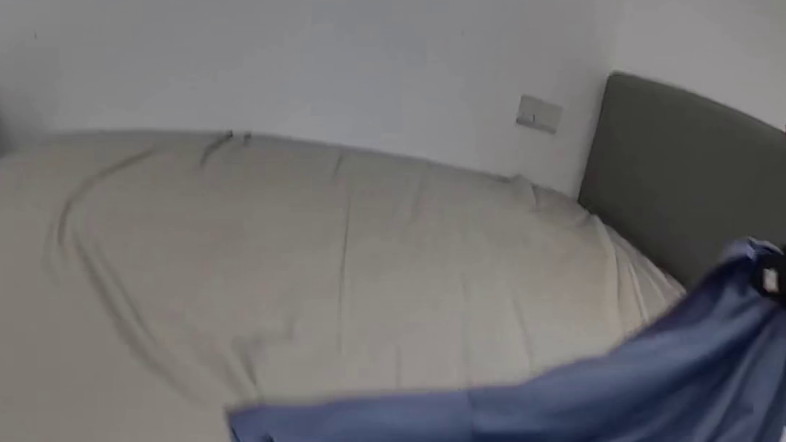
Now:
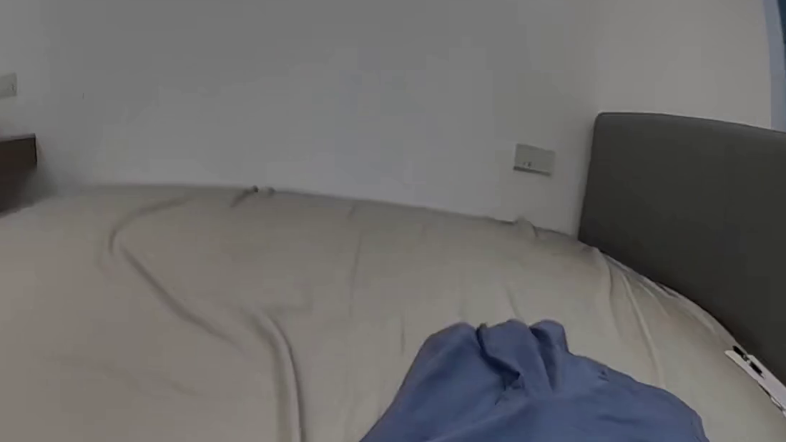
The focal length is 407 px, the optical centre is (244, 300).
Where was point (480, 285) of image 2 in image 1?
[483, 285]
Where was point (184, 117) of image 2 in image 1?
[149, 56]
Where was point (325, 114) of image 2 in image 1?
[310, 52]
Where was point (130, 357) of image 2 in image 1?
[79, 427]
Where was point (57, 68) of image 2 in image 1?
[6, 9]
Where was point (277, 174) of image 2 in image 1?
[254, 119]
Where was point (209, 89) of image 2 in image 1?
[176, 24]
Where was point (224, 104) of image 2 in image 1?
[195, 41]
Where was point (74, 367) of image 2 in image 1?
out of view
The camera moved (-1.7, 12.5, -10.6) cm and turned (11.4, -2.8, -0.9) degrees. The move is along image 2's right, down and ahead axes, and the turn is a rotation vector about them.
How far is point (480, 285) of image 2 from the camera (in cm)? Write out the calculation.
In image 1: (483, 285)
Lens distortion: too large to triangulate
Estimated depth ≈ 67.9 cm
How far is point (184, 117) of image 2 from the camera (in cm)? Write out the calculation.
In image 1: (149, 56)
Lens distortion: too large to triangulate
Estimated depth ≈ 139.5 cm
